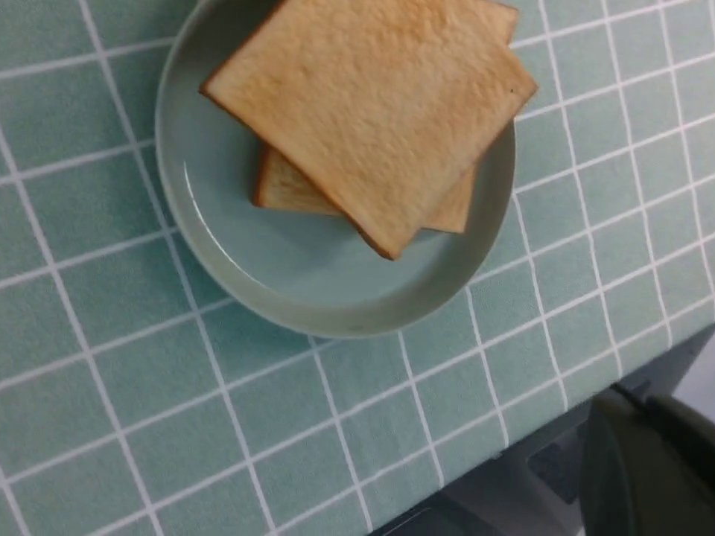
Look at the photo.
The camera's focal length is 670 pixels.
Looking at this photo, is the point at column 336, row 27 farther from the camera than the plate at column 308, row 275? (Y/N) N
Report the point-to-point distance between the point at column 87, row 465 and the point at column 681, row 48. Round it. about 17 inches
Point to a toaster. I'd need a view that shows the toaster, and this one doesn't.
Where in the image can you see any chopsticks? This photo doesn't show any chopsticks.
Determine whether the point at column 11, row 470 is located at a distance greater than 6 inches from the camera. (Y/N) Y
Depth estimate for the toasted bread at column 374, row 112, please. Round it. about 12 inches
